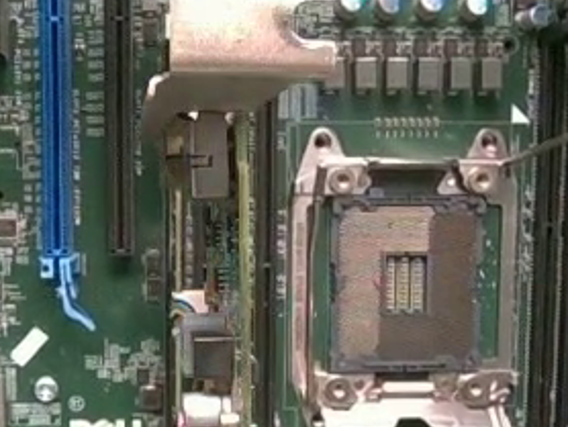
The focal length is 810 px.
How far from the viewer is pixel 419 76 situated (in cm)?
27.3

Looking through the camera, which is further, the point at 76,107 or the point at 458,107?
the point at 458,107

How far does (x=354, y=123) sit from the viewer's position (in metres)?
0.275

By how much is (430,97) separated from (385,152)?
23 millimetres

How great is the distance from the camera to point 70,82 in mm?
258

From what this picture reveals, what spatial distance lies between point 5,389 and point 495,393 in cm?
16.5

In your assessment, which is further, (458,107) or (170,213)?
(458,107)

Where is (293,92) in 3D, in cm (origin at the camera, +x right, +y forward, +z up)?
(0.2, 27.1, 3.9)

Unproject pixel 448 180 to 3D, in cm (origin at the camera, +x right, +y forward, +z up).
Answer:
(5.4, 28.0, 1.1)

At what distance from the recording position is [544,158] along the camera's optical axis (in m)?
0.283

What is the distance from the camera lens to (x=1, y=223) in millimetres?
254

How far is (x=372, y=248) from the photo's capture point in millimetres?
276

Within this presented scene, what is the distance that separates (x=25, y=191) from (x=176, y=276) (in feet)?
0.188

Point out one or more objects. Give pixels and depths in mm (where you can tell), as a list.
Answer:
- empty CPU socket (405, 262): 278 mm
- gpu (207, 372)

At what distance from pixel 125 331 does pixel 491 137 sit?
0.453 feet

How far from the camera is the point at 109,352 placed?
0.263m

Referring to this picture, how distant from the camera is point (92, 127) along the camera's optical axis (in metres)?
0.259
